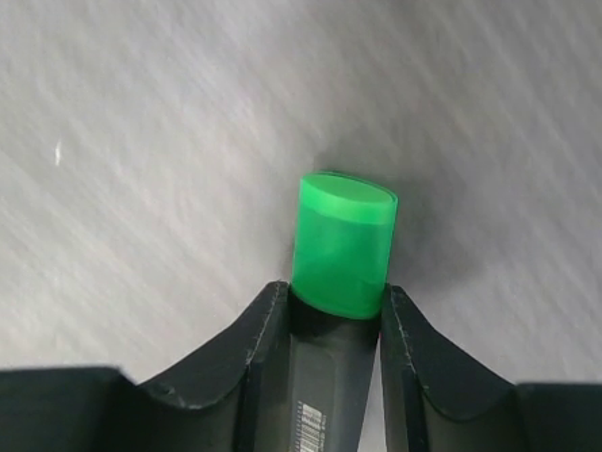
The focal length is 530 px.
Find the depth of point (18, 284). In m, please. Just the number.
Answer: 0.177
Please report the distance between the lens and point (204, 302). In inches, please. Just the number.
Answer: 6.6
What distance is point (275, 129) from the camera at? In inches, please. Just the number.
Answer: 5.5
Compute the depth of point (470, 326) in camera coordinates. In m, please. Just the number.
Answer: 0.157
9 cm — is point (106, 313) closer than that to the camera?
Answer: no
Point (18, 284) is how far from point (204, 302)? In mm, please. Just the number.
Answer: 62
